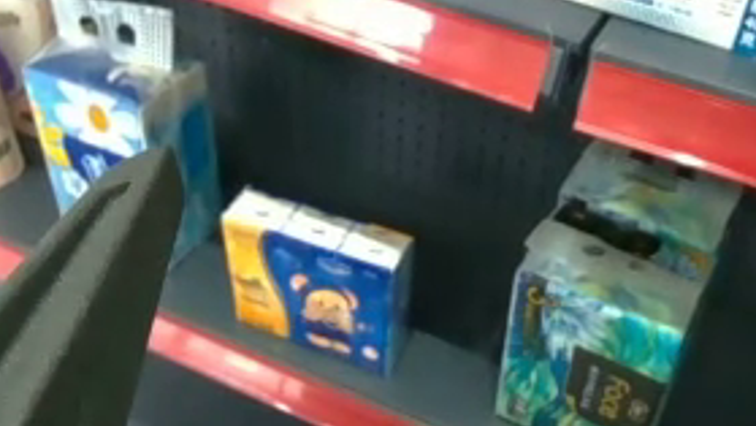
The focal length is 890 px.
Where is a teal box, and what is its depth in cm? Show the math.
Pixel: (117, 109)
Opposite edges: (47, 160), (213, 137)
Span in the image = sqrt((213 - 47)^2 + (160 - 137)^2) = 168 px
Physical span: about 15.7 cm
Depth = focal length * physical span / span in the image = 890 * 15.7 / 168 = 83.2 cm
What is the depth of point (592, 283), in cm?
65.6
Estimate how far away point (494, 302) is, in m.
0.91
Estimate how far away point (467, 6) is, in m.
0.51
